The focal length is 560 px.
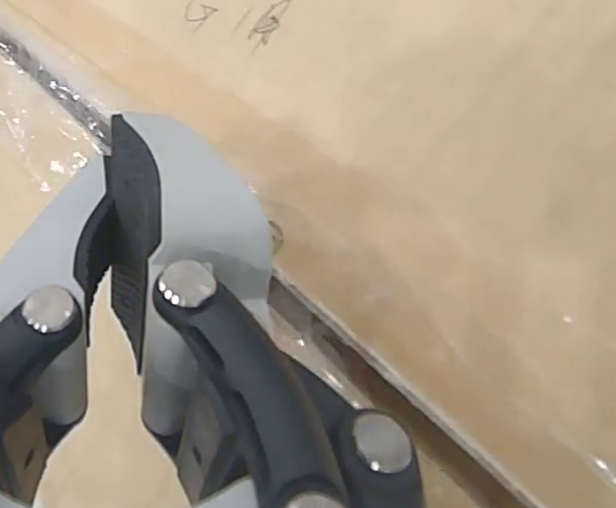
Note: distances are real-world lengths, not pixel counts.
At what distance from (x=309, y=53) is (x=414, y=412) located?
0.278 feet

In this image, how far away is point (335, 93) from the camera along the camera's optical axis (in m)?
0.142

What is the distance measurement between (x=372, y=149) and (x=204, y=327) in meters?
0.078

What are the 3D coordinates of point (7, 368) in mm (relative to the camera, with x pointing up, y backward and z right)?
(-16, -68, -38)

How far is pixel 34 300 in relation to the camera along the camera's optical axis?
0.250 feet

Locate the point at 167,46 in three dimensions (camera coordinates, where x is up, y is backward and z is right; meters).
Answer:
(0.058, -0.157, -0.040)

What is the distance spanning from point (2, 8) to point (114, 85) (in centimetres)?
7.4

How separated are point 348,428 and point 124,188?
51 mm

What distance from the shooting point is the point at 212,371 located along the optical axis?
0.074 metres

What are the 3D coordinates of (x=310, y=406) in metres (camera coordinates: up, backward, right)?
(-0.018, -0.074, -0.001)

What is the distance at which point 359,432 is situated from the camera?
0.078m

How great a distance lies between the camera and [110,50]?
6.49 inches

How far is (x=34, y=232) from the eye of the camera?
0.303ft

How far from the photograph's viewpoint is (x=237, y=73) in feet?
0.492

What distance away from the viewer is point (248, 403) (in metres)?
0.071

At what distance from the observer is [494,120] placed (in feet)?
0.438
